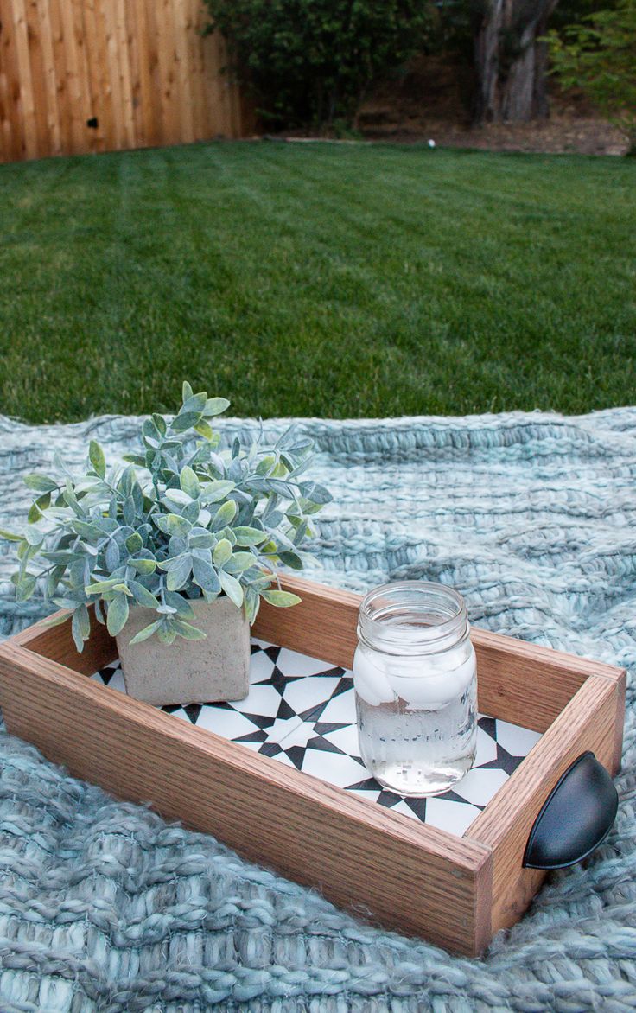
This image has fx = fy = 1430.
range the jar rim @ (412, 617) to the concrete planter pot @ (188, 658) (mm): 168
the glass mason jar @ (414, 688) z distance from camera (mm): 922
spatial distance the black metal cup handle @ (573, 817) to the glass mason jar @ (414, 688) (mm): 127
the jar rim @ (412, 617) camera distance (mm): 967
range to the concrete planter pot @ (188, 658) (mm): 1022
